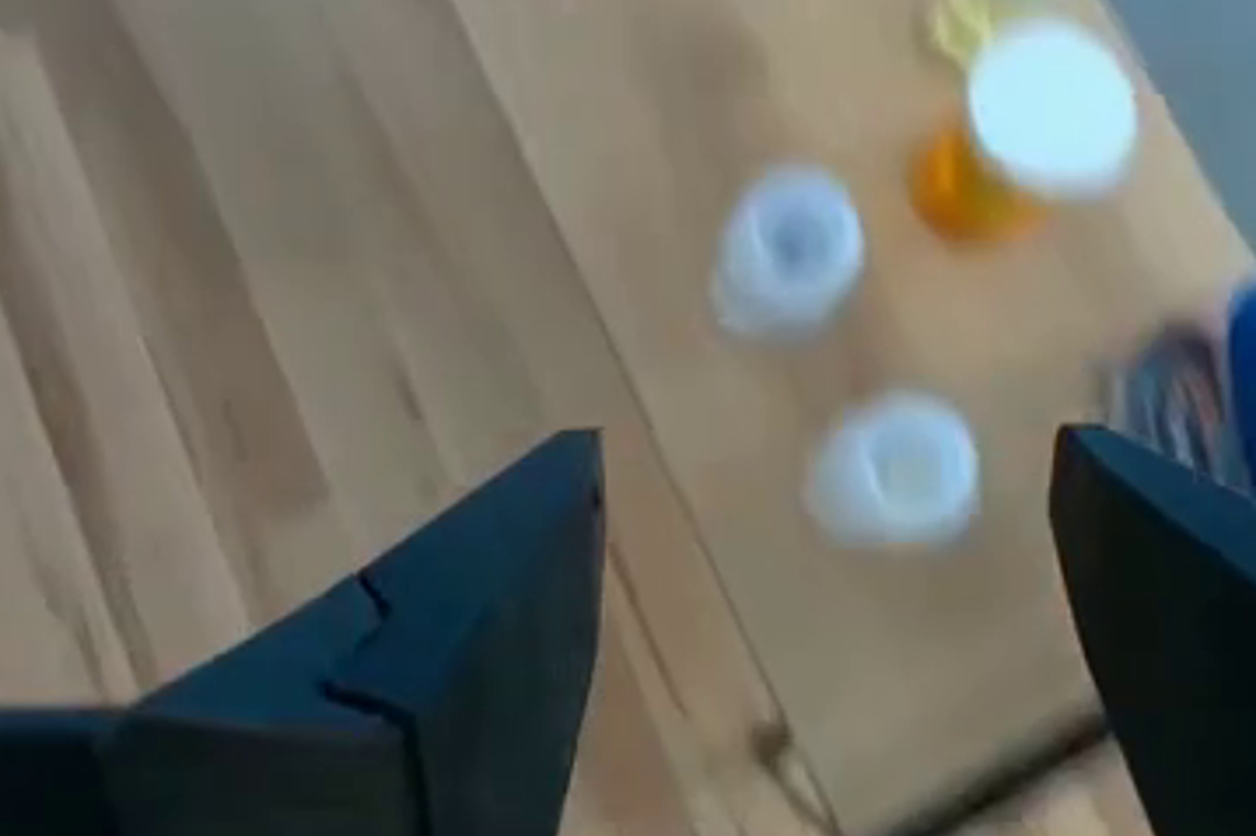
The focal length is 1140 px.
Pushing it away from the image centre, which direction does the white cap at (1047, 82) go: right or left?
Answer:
Right
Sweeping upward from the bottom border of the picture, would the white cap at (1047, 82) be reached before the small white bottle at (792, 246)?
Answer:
No
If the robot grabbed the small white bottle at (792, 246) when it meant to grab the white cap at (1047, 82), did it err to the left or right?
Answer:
Left
